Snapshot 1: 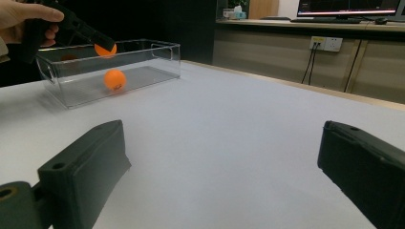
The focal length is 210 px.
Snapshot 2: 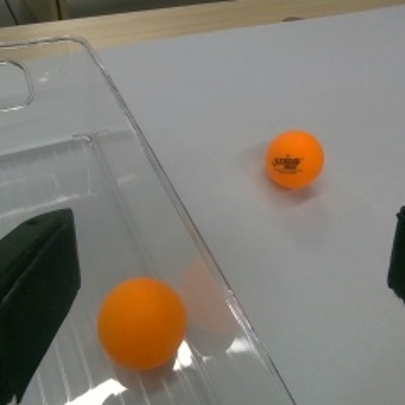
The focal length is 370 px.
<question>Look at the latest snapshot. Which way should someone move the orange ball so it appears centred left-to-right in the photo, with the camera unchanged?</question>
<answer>Right.</answer>
